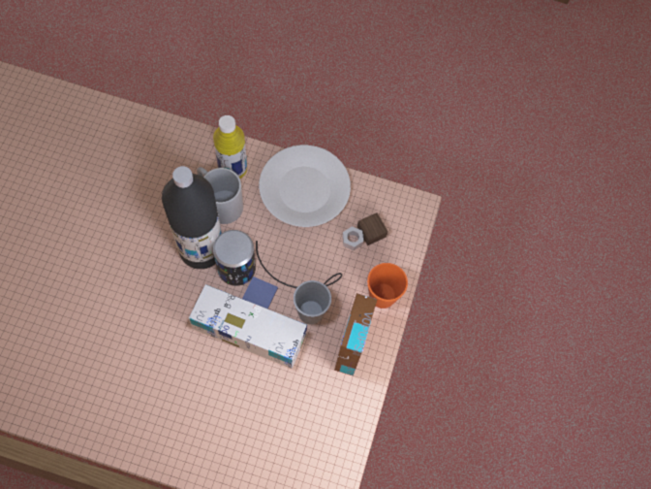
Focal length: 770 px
Taking 1 m as the threshold, is the plate at pixel (x=304, y=185) beyond it from the camera? Yes or no?
Yes.
Pick the nearer of pixel (x=410, y=330) and the cup at pixel (x=387, y=284). Tell me briefly.
The cup at pixel (x=387, y=284), I think.
the depth at the bottle at pixel (x=192, y=216)? Report lengths in m. Tell me briefly.
Roughly 1.29 m from the viewpoint.
What is the range offset of the mug at pixel (x=224, y=192) behind pixel (x=175, y=183)? Report lengths in m. Tell me briefly.
It's 0.32 m deeper.
Pixel (x=324, y=126) is further than pixel (x=204, y=225) by how much? Report lengths in m. Tell me briefly.
Pixel (x=324, y=126) is farther by 1.19 m.
Let me know the depth of pixel (x=261, y=309). Report lengths in m. Tell me briefly.
Close to 1.40 m.
From where this photo was taken, how far away is pixel (x=178, y=213)? Report lengths in m. Tell me briefly.
Roughly 1.28 m.
distance from camera to pixel (x=363, y=235)? Report lengths in m. Tell me briefly.
Estimated at 1.53 m.
